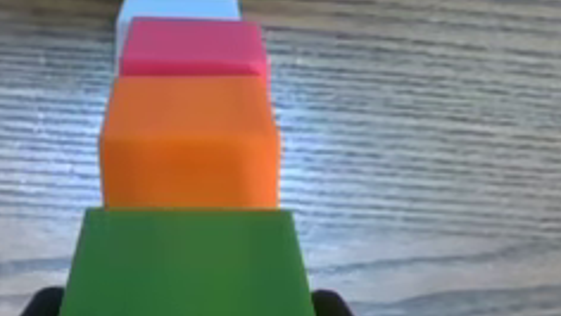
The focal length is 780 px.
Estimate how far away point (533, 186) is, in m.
0.199
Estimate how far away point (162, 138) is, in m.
0.108
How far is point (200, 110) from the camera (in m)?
0.114
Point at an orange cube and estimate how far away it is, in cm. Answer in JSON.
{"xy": [188, 131], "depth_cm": 10.9}
